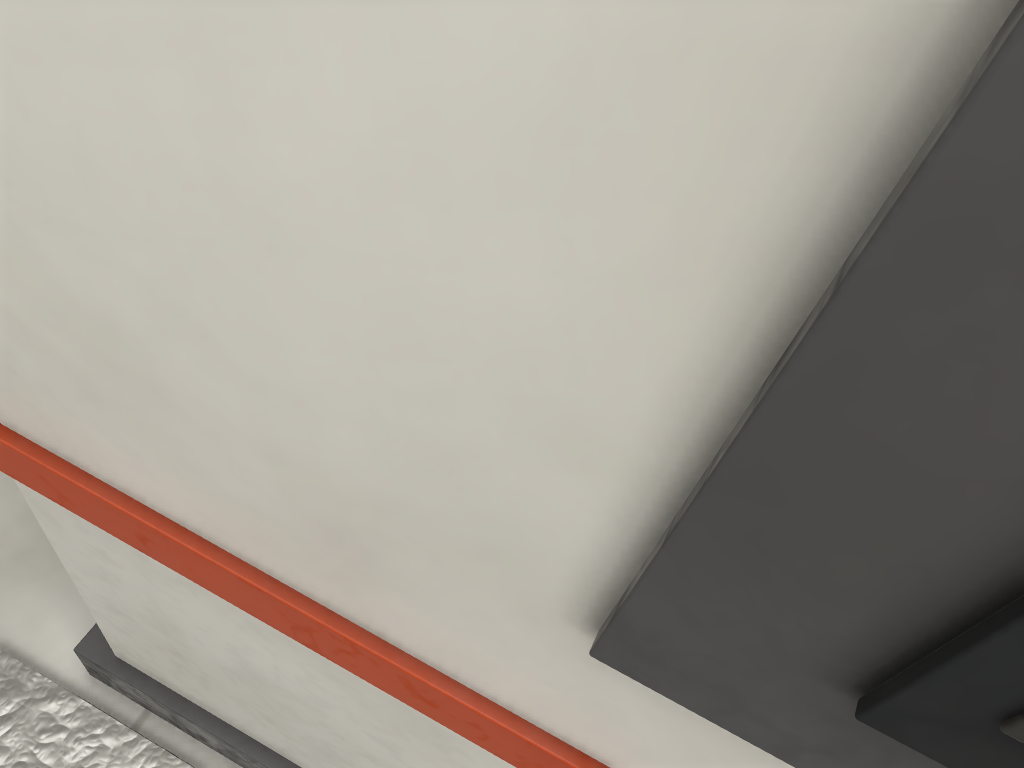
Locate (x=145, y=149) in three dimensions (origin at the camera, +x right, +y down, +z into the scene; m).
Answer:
(-0.148, -0.094, 0.347)

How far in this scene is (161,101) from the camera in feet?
1.059

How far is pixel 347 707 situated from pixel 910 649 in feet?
1.940

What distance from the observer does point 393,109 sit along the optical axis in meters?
0.275

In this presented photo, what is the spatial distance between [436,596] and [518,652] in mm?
61

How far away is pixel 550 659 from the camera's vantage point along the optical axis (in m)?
0.515

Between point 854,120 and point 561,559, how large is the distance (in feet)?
0.883

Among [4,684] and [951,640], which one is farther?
[4,684]

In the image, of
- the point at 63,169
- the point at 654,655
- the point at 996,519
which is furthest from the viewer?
the point at 654,655

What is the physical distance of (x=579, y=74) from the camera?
236 millimetres

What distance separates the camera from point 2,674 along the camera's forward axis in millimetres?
1172

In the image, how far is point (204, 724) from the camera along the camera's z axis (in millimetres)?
1096

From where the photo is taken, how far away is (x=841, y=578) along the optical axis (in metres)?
0.313

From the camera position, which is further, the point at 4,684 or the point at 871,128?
the point at 4,684

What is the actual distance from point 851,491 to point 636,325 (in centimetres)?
8.8

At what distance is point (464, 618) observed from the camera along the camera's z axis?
0.530 m

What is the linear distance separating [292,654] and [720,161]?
647 mm

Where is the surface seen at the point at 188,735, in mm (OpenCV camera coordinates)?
(-442, 480, 1177)

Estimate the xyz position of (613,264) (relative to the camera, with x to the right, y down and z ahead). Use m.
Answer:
(0.033, -0.039, 0.278)

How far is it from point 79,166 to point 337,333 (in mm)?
134

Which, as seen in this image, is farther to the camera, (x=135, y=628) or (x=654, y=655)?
(x=135, y=628)

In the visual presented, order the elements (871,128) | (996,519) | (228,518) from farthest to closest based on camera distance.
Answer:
(228,518) → (996,519) → (871,128)

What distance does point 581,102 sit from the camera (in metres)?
0.242
